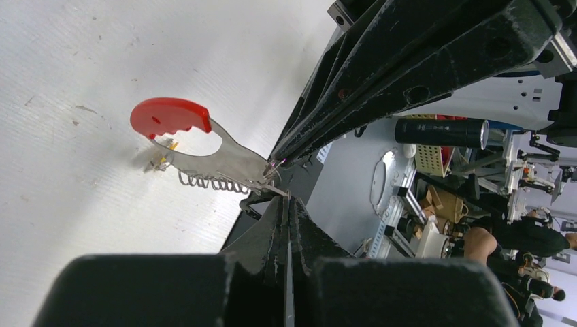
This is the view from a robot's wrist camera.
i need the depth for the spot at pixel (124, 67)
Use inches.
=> 11.9 inches.
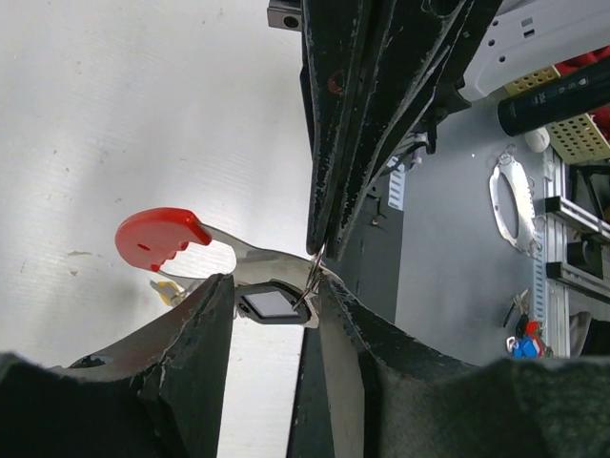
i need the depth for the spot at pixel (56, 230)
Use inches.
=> 12.6 inches.
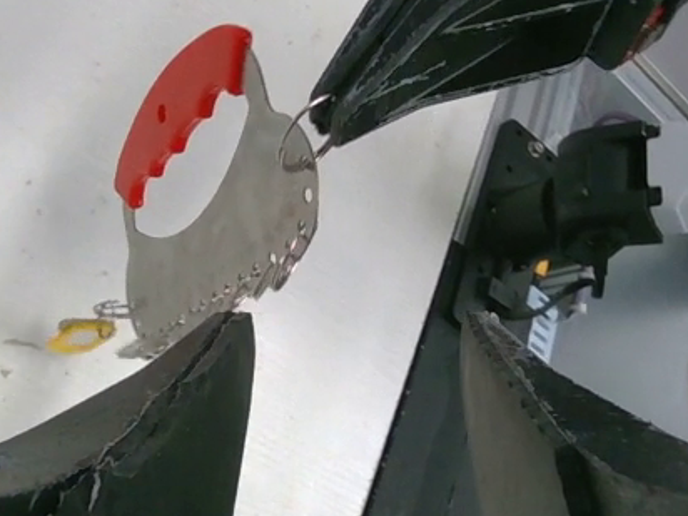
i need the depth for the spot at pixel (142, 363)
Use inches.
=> 16.2 inches.
